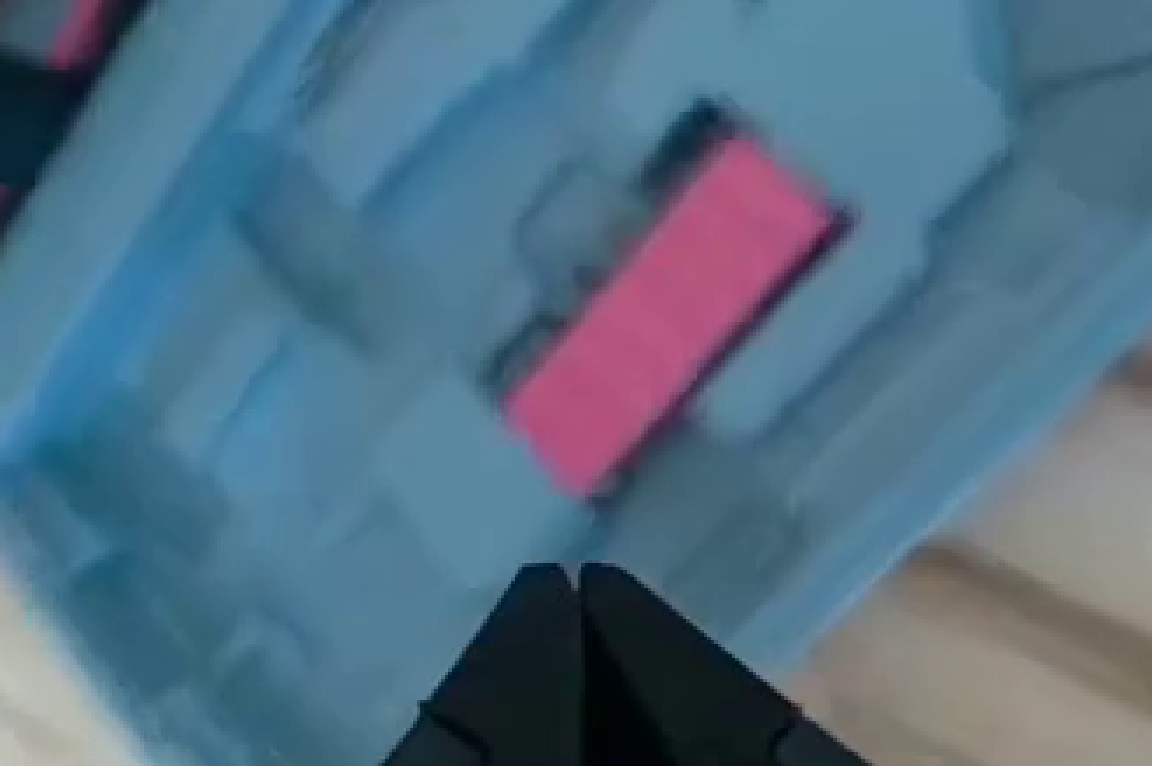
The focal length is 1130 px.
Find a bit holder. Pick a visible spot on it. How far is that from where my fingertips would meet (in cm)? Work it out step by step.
Where the fingertips would meet: pixel (598, 628), depth ≈ 10.9 cm
Bit holder: pixel (670, 313), depth ≈ 15.5 cm
Ahead = object depth − fingertip depth = 15.5 − 10.9 = 4.6 cm
Right of the fingertips ≈ 1.4 cm
Down from the fingertips ≈ -3.5 cm
Distance = √(ahead² + right² + down²) = √(4.6² + 1.4² + (-3.5)²) = 5.9 cm
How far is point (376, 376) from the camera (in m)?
0.181
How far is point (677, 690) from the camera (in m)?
0.079
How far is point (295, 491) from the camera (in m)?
0.189
